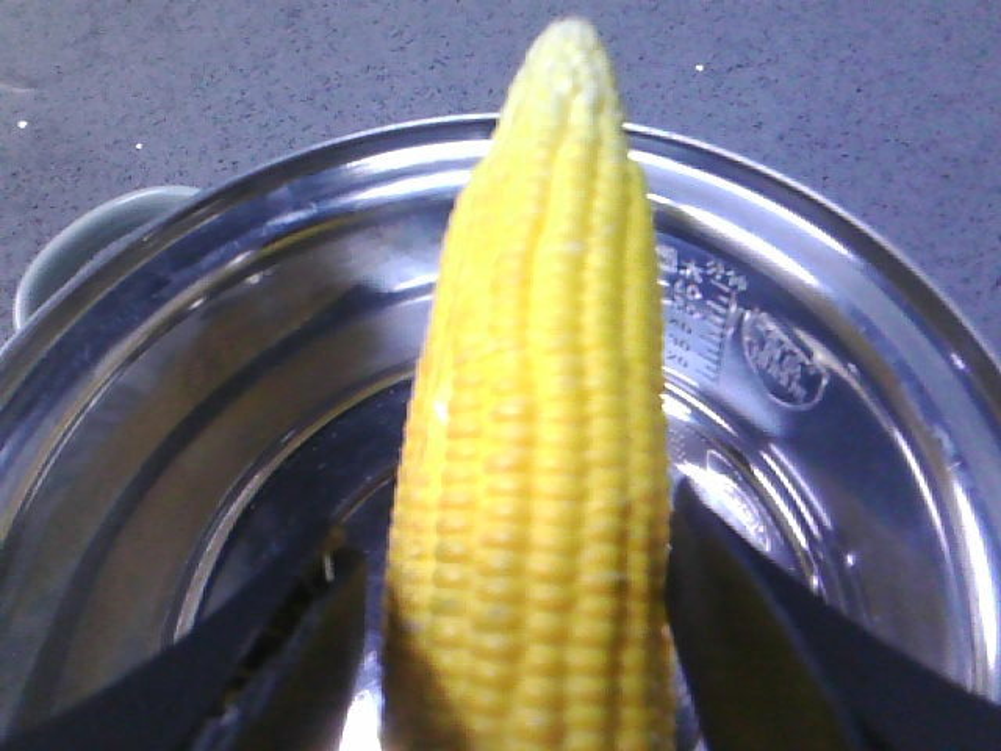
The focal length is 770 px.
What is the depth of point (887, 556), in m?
0.165
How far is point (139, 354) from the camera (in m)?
0.199
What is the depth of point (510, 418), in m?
0.108
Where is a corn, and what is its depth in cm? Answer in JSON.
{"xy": [526, 621], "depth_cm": 9.9}
